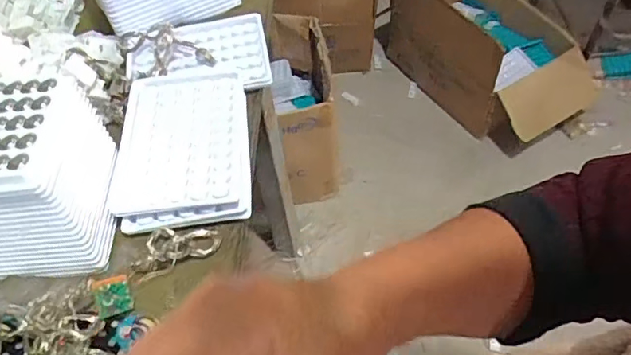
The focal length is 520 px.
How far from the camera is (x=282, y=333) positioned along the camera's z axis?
0.637 ft

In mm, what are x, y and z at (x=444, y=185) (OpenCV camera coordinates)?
(307, 20, 1239)

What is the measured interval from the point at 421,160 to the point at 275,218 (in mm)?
425

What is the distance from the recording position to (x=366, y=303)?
0.768 ft

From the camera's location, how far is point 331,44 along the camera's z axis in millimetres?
1432

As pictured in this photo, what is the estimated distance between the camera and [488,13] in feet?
4.59

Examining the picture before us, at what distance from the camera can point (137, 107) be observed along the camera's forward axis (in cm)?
42.8

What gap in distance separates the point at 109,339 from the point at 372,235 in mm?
880

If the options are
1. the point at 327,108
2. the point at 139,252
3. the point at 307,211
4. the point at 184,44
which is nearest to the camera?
the point at 139,252

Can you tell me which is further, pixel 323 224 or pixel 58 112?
pixel 323 224

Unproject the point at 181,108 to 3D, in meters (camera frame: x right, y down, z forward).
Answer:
(-0.111, -0.057, 0.430)

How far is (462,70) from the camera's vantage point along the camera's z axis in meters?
1.17

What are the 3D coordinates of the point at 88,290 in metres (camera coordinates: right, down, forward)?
(-0.149, 0.075, 0.341)

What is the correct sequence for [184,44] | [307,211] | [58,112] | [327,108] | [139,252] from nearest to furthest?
[58,112]
[139,252]
[184,44]
[327,108]
[307,211]

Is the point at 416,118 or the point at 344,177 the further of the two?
the point at 416,118

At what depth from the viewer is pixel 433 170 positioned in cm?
124.7

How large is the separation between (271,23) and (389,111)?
0.41 m

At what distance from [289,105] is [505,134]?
522mm

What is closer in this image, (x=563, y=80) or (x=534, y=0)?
(x=563, y=80)

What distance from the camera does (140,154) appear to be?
406 mm

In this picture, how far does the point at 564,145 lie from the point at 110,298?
1189mm

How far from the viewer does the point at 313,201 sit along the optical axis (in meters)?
1.20

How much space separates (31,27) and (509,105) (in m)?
1.06
